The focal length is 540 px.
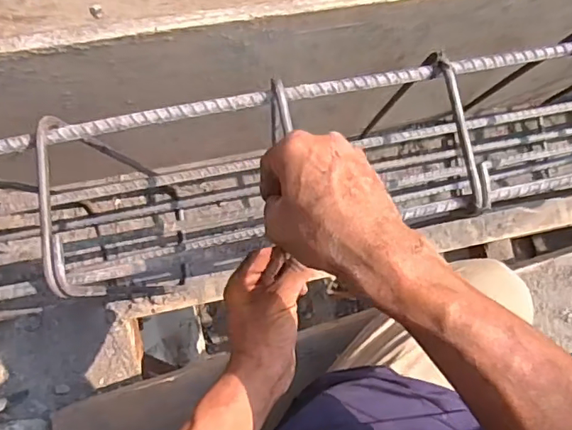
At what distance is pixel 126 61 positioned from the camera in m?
0.447

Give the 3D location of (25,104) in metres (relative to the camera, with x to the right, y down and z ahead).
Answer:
(-0.224, -0.093, 0.489)

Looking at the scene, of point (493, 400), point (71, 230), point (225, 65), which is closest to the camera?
point (493, 400)

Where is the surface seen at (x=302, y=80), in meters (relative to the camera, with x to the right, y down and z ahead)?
(0.018, -0.130, 0.538)

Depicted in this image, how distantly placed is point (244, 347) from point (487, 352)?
210 millimetres

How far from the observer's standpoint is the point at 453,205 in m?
0.472

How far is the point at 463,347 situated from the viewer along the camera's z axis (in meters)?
0.287

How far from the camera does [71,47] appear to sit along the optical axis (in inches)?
16.21

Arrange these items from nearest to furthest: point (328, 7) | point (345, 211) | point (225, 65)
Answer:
point (345, 211) < point (328, 7) < point (225, 65)

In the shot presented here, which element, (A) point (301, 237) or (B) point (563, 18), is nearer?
(A) point (301, 237)

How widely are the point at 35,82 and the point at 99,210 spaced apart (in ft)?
1.083

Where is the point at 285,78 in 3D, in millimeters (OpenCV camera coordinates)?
(2, -128, 526)

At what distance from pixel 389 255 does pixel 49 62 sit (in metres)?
0.301

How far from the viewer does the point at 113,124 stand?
458mm

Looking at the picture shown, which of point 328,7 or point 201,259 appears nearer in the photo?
point 328,7

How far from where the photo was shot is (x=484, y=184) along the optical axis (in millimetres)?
460

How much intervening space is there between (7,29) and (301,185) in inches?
9.53

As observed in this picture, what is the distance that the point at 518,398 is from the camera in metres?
0.274

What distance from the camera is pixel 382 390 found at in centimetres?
46.5

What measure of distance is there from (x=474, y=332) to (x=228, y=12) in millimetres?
293

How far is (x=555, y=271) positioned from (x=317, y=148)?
1.764 ft

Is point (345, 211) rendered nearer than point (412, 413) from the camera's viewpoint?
Yes

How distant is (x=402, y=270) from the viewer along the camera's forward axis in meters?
0.304
